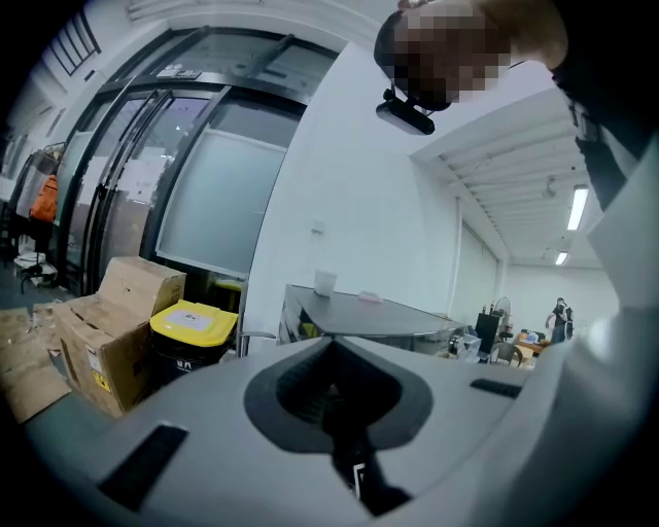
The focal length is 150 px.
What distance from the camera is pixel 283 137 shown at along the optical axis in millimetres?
1211

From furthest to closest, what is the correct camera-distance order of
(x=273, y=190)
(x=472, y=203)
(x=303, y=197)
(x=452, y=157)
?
1. (x=472, y=203)
2. (x=452, y=157)
3. (x=303, y=197)
4. (x=273, y=190)

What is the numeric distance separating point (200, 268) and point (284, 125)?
154.2 centimetres

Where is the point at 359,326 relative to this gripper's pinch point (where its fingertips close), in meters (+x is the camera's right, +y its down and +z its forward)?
(0.040, 0.059, 0.145)

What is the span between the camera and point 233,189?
1.078 m

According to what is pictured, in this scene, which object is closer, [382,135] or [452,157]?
[382,135]

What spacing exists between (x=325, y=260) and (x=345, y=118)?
1.265 m

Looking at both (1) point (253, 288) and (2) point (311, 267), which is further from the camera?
(2) point (311, 267)

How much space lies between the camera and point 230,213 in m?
1.081

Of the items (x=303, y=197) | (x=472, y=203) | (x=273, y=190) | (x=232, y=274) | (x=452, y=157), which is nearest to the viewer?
(x=273, y=190)

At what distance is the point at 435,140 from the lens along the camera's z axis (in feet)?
3.526

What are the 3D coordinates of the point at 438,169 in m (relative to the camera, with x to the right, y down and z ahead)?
(1.294, -1.138, 1.519)

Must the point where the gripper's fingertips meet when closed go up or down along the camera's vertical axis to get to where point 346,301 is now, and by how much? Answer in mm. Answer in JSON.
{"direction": "down", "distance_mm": 87}

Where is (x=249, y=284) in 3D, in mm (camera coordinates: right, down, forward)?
(-487, 134, 848)

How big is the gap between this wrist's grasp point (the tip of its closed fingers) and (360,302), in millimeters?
500

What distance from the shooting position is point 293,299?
43.9 centimetres

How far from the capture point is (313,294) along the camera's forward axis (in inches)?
21.01

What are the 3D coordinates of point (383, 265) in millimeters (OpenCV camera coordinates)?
(427, 26, 1259)

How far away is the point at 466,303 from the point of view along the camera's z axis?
233.9 centimetres

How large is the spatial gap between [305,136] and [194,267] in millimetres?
1323

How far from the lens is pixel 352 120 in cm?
110.4

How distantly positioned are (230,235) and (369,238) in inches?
43.37

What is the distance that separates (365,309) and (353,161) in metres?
1.170

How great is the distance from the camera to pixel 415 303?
145.5 centimetres

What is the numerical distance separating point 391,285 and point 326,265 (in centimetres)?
63.6

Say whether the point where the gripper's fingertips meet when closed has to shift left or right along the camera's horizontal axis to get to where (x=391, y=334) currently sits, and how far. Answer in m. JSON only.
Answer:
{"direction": "right", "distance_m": 0.100}
